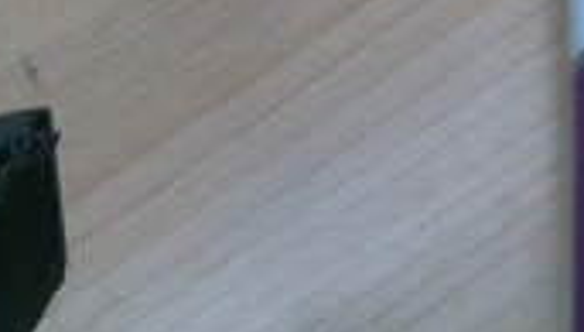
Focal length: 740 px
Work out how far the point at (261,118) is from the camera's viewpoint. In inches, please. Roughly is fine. 8
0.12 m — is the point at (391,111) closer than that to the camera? Nope.
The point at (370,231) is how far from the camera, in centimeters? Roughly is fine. 18
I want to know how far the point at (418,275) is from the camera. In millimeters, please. 177
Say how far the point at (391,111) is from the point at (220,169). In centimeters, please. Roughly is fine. 5
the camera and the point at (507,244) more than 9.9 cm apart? Yep.
